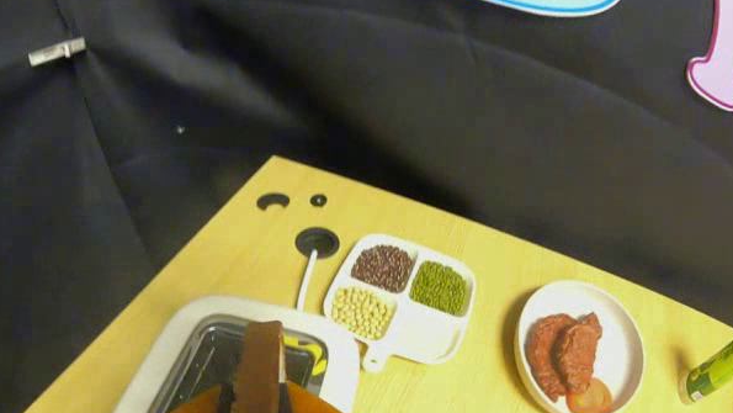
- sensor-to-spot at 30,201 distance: 20.7 inches.
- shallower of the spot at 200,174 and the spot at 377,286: The spot at 377,286.
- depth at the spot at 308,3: 19.2 inches.
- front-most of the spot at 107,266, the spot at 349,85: The spot at 349,85.
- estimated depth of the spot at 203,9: 20.8 inches.
